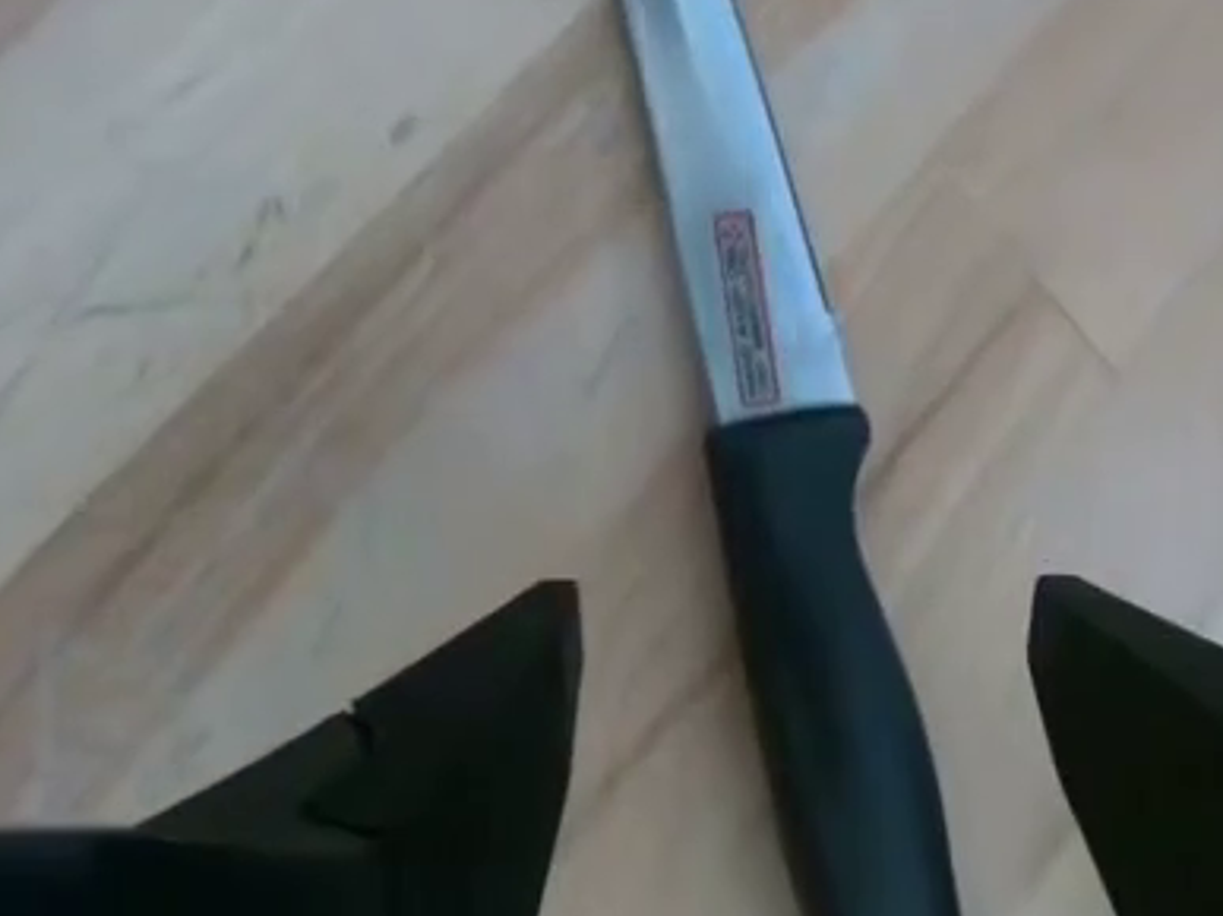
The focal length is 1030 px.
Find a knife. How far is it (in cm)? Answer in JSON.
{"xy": [791, 437], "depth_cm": 13.4}
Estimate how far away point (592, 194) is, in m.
0.128
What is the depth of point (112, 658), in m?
0.112
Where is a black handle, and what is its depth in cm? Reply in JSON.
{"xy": [832, 693], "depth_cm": 13.3}
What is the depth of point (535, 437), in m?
0.127
